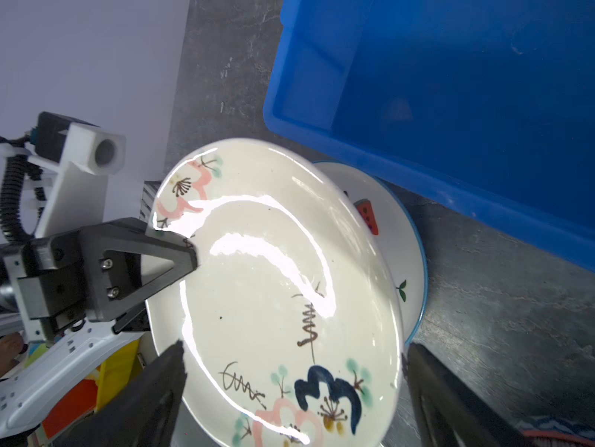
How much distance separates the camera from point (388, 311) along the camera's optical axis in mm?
112

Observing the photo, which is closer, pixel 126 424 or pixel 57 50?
pixel 126 424

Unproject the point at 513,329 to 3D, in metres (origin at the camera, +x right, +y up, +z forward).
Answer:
(0.174, -0.080, 0.206)

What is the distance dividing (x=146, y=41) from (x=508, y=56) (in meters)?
0.58

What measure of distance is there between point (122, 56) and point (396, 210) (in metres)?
0.57

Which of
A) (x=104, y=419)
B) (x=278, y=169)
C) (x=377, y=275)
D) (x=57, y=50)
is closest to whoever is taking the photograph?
(x=104, y=419)

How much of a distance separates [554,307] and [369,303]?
0.17 metres

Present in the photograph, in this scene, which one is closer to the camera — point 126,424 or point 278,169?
point 126,424

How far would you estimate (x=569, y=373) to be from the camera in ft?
0.62

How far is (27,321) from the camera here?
166mm

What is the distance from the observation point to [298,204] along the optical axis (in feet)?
0.46

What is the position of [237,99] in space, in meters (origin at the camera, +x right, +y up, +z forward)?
(-0.094, 0.183, 0.388)

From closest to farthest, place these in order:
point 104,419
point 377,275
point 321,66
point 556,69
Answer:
1. point 104,419
2. point 377,275
3. point 556,69
4. point 321,66

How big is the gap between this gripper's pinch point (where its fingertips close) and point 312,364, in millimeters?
68

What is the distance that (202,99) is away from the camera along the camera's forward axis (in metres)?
0.45

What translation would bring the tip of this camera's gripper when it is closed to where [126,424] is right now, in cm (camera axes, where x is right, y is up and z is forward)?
(-4.1, 0.1, -3.3)

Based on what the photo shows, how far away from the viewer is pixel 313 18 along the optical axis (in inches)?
7.90

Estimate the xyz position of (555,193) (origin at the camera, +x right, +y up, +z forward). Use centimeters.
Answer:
(18.2, 2.0, 17.7)

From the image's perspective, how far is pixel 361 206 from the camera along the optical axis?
24.8cm

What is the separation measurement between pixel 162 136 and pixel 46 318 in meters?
0.51

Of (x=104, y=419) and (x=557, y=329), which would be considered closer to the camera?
(x=104, y=419)

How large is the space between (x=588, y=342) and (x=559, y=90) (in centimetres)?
16.7

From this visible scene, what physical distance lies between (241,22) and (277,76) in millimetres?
243

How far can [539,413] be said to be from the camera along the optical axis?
20.1 cm

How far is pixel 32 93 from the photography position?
0.41 m

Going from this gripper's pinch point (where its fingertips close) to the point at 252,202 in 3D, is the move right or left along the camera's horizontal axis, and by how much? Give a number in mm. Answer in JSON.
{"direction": "left", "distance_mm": 27}

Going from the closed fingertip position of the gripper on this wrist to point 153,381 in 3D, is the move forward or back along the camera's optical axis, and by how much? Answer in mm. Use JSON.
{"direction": "back", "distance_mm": 21}
